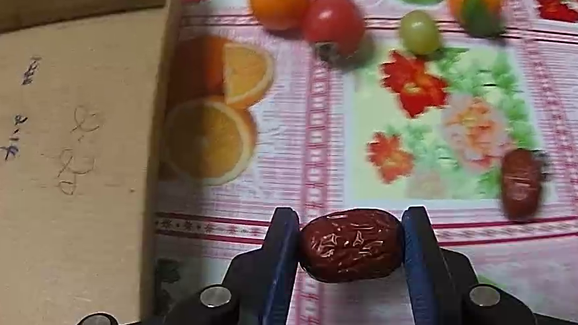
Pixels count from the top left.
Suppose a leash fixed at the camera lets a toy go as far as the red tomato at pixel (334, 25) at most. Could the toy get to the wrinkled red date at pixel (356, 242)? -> Yes.
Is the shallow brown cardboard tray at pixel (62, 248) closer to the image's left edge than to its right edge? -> Yes.
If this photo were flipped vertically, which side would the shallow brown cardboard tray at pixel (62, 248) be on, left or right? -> Left.
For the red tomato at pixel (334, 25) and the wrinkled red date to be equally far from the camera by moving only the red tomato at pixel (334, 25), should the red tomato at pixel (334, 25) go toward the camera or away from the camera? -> Toward the camera.
